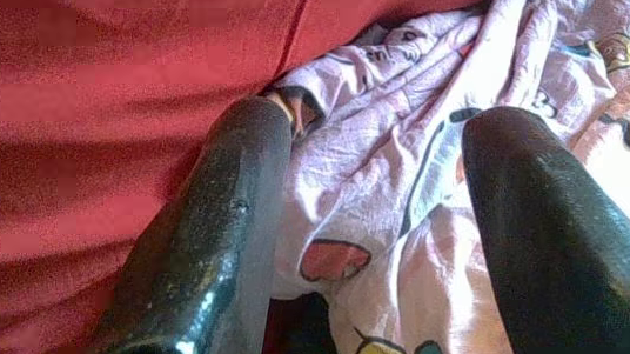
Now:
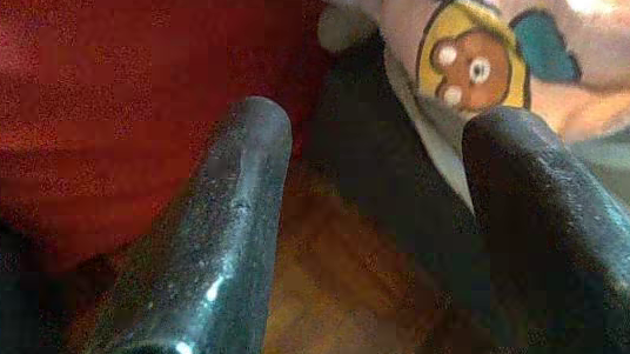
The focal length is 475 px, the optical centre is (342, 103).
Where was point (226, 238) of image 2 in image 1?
on the gripper
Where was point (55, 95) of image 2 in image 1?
out of view
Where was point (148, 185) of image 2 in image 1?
out of view
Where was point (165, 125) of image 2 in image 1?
out of view
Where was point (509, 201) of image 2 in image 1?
on the gripper
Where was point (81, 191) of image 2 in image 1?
out of view
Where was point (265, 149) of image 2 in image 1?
on the gripper
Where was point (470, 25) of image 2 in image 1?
out of view
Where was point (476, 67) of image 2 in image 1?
out of view
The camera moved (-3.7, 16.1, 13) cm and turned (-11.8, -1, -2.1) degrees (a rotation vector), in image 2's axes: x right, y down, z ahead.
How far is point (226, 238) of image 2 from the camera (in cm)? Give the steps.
Match in image 1: it moves with the camera, so can't triangulate
Depth ≈ 6.0 cm
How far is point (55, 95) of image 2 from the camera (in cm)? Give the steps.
Match in image 1: out of view, so can't triangulate
Depth ≈ 32.3 cm
